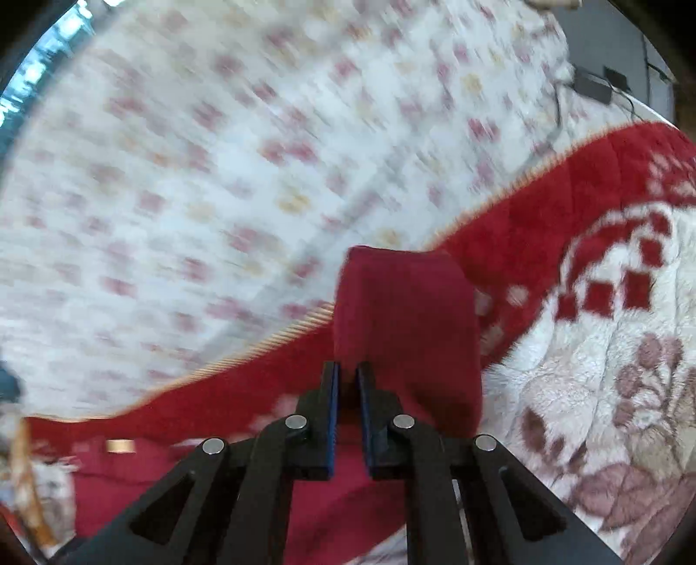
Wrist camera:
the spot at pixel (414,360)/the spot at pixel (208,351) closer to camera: The spot at pixel (414,360)
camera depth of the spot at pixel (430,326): 12.5 centimeters
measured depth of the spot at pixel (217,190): 23.2 centimeters
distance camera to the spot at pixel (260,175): 22.8 centimeters
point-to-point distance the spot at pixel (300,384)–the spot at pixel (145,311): 20.5 centimeters
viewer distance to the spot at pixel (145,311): 25.3 centimeters
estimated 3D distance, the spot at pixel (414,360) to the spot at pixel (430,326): 1.9 centimeters
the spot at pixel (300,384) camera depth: 24.3 centimeters
